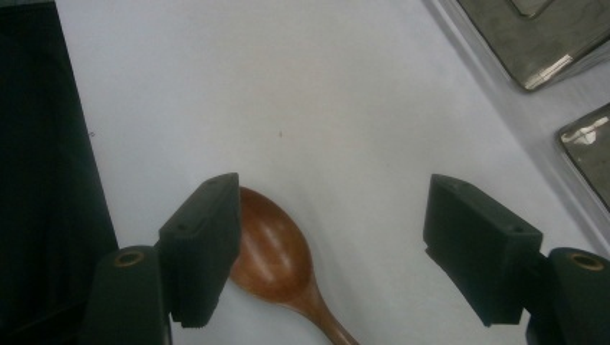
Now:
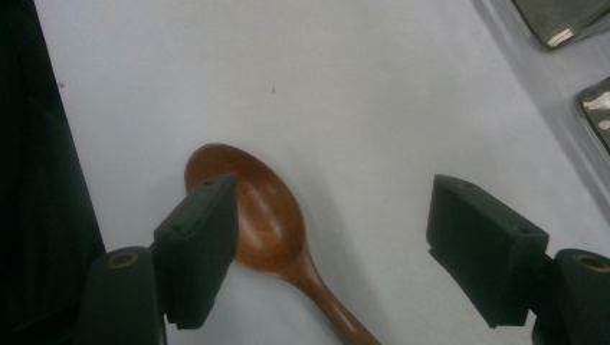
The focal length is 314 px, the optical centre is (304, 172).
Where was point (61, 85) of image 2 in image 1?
[91, 134]
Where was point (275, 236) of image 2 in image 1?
[285, 269]
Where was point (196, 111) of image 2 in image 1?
[211, 154]
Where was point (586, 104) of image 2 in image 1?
[565, 140]
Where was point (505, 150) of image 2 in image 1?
[494, 184]
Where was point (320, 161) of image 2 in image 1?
[324, 198]
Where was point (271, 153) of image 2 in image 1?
[279, 191]
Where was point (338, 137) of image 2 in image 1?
[340, 175]
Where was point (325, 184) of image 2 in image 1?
[329, 219]
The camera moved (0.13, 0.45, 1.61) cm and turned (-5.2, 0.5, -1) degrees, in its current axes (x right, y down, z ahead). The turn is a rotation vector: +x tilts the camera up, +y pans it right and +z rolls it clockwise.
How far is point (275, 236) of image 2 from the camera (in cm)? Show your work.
Same point in image 1: (285, 269)
Lens distortion: small
With the camera's turn undone = (285, 269) rotated by (5.2, -0.5, 1) degrees = (281, 238)
Disparity in x = 281 - 275 = 6 px, too small to triangulate
Depth by eye: about 13.6 cm
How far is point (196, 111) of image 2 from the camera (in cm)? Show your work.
Same point in image 1: (211, 154)
Lens distortion: small
With the camera's turn undone = (211, 154) rotated by (5.2, -0.5, 1) degrees = (208, 123)
Disparity in x = 208 - 196 = 12 px
Pixels from centre = 208 - 304 = -96 px
Depth = (focal length * move right - pixels from centre * move ahead) / disparity = (314 * 0.13 - (-96) * 1.61) / 12 = (40.82 - (-154.56)) / 12 = 195.38 / 12 = 16.3 cm
